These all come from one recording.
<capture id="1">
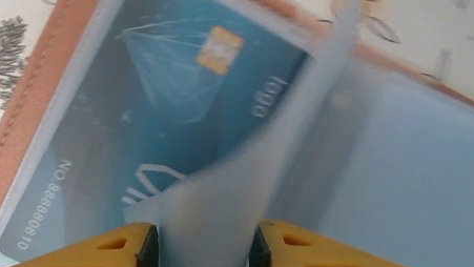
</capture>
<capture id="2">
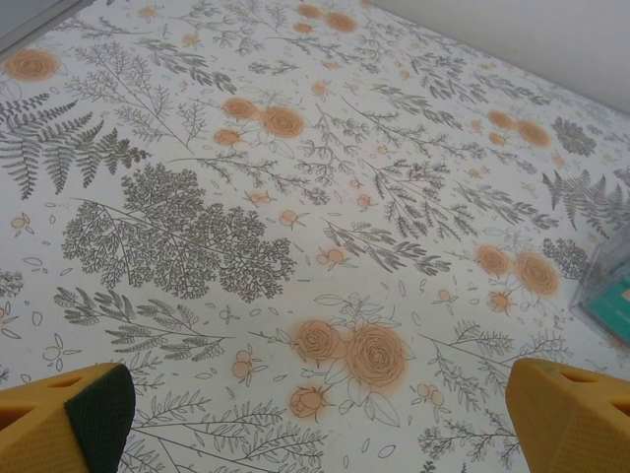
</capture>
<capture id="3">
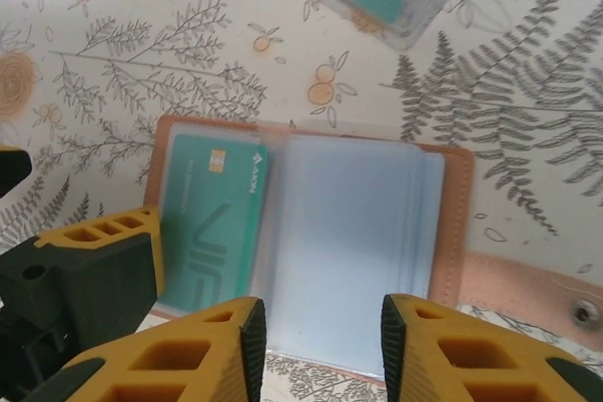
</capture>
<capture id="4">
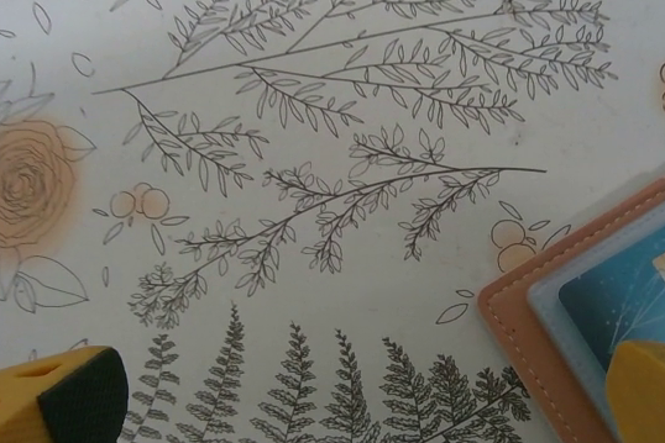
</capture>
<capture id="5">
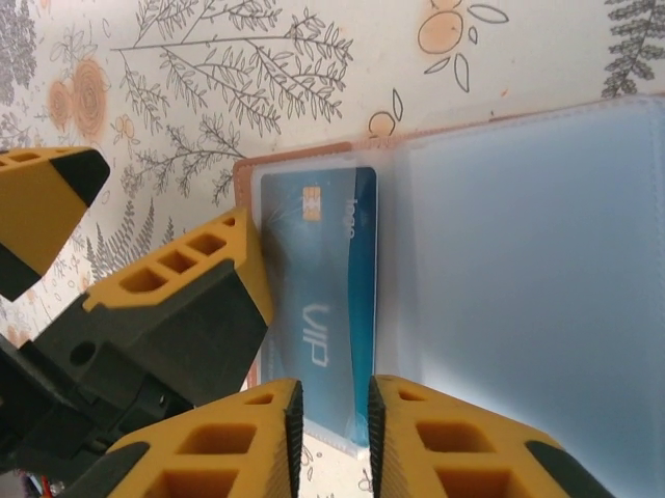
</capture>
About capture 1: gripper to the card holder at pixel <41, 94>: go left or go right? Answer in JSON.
{"result": "left"}

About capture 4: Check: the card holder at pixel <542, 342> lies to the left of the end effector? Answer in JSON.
{"result": false}

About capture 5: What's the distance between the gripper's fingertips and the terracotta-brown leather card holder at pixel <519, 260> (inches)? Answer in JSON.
{"result_in": 2.3}

